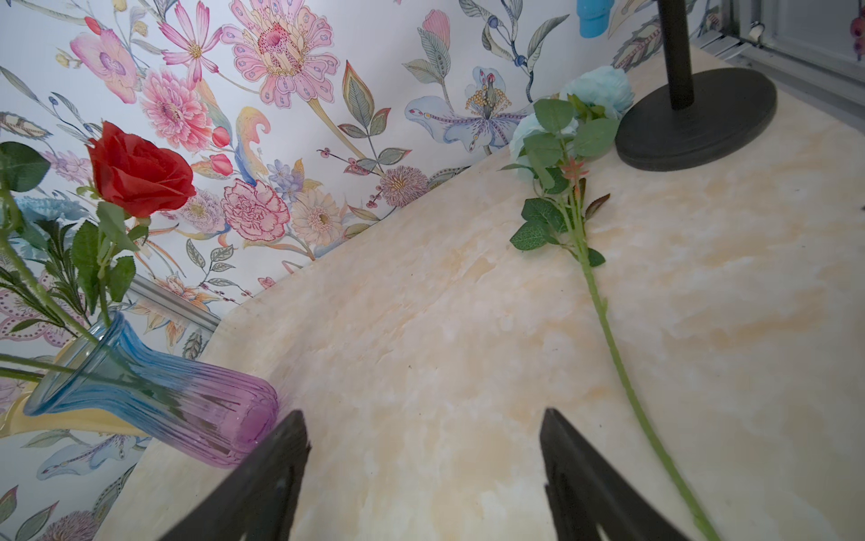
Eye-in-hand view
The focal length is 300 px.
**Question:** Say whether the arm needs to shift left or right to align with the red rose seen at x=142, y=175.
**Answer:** left

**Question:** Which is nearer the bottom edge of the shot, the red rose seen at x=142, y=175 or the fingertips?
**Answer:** the fingertips

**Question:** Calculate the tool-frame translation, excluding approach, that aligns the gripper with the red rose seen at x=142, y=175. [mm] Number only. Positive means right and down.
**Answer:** (-273, -25)

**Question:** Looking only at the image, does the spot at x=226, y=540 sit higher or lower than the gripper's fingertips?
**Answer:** lower

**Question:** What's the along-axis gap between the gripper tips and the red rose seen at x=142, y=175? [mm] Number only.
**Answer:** 229

